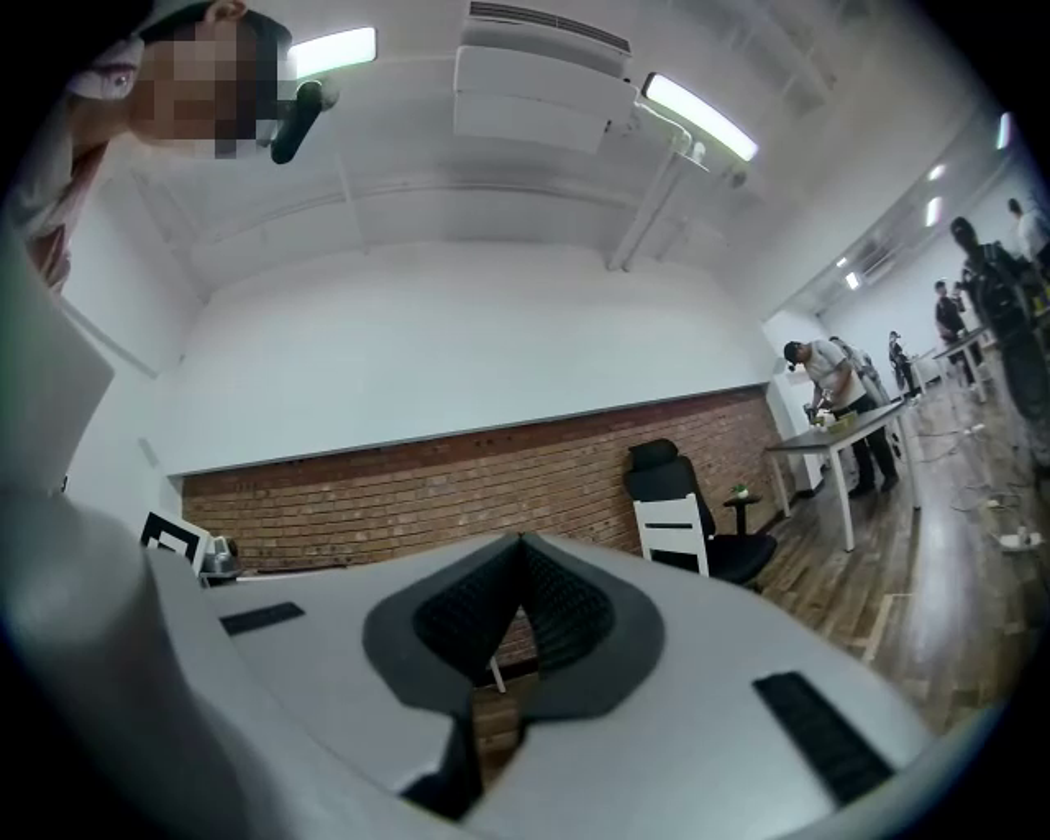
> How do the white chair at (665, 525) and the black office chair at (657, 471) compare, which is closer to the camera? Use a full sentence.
Of the two, the white chair at (665, 525) and the black office chair at (657, 471), the one nearest the camera is the white chair.
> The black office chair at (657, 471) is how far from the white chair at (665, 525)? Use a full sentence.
The distance from the white chair at (665, 525) to the black office chair at (657, 471) is 48.9cm.
